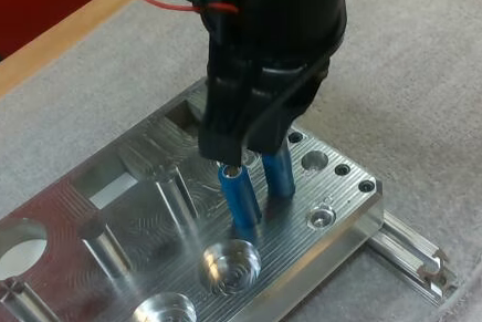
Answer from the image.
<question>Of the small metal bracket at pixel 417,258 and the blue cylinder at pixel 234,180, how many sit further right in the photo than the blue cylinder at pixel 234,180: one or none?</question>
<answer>One</answer>
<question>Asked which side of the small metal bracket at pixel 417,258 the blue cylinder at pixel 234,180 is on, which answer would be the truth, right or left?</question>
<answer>Left</answer>
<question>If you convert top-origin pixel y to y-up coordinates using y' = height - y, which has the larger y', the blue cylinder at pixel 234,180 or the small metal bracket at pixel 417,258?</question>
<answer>The blue cylinder</answer>
